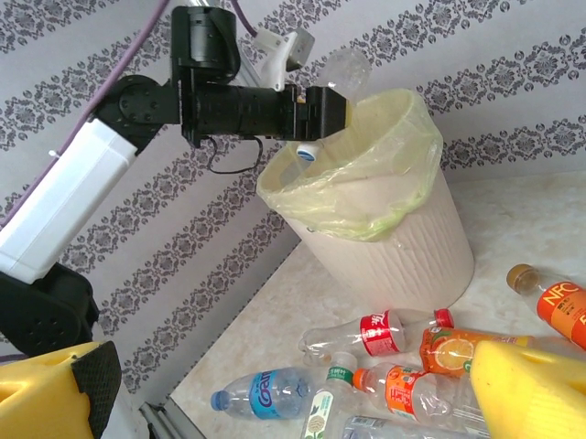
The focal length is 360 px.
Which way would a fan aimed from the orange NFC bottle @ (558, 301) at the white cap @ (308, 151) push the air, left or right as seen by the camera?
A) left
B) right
A)

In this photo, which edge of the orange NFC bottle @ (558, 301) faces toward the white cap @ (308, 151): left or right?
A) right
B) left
B)

